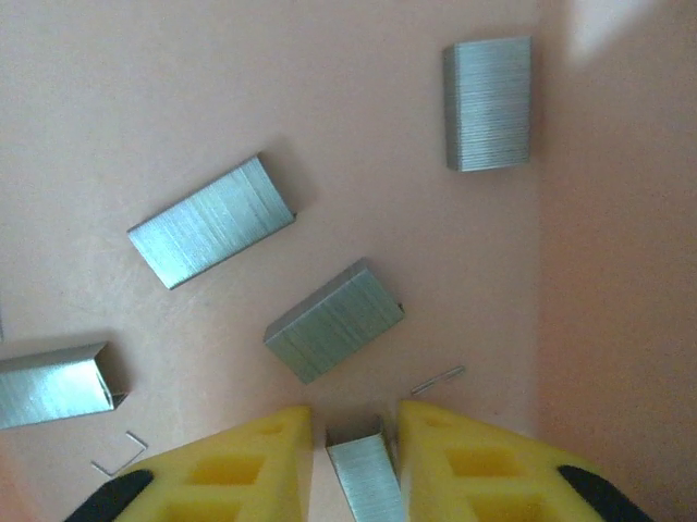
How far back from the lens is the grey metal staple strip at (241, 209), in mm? 73
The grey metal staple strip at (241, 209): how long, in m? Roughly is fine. 0.03
